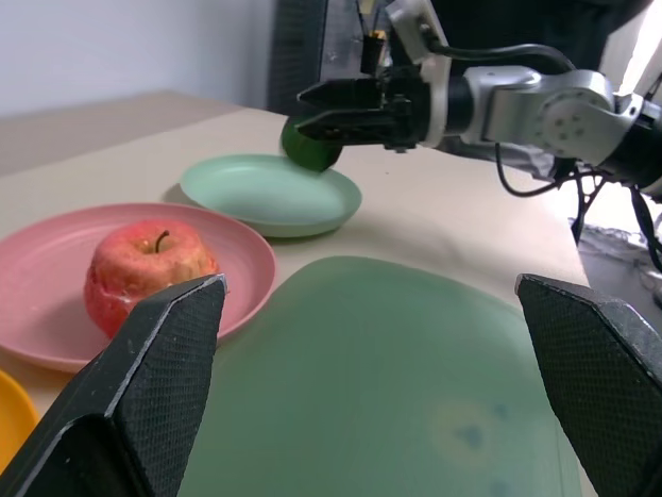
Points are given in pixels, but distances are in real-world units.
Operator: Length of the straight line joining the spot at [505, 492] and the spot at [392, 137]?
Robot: The distance is about 25.4 centimeters.
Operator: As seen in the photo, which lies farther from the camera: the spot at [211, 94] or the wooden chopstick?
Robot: There isn't a wooden chopstick in this view.
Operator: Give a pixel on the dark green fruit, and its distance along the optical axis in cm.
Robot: [309, 151], 36.3 centimeters
